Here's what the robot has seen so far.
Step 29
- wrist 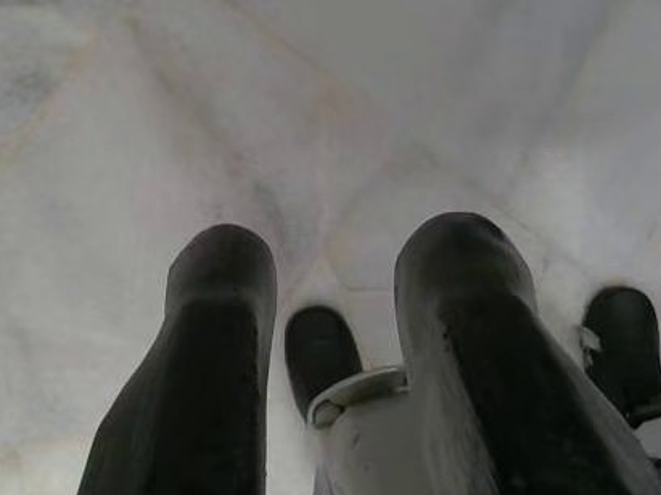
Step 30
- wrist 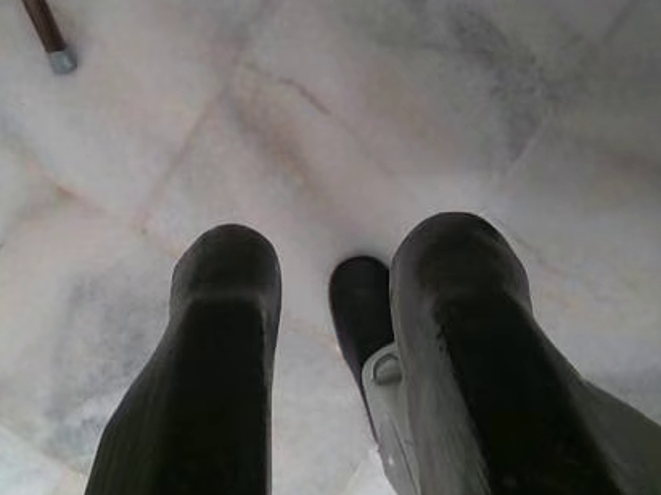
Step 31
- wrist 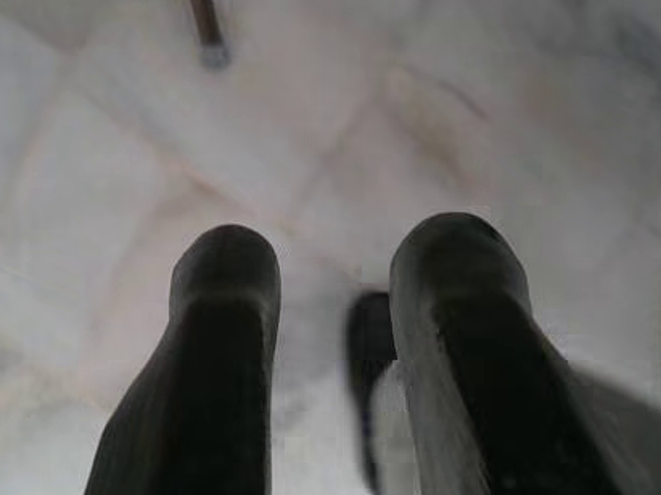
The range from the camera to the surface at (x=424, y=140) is 0.61 meters.
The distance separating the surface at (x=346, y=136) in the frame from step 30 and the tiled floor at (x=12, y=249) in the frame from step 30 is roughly 0.35 meters.
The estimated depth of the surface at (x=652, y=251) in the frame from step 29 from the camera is 0.64 meters.
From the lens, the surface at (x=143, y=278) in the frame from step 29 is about 0.60 meters away.
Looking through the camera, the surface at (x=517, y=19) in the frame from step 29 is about 0.61 meters away.
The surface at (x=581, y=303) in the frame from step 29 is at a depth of 0.64 meters.
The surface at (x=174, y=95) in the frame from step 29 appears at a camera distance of 0.60 meters.
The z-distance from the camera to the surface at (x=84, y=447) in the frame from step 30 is 0.63 meters.
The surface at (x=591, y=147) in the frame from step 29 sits 0.63 meters from the camera.
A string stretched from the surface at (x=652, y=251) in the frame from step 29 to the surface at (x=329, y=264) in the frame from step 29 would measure 0.31 meters.
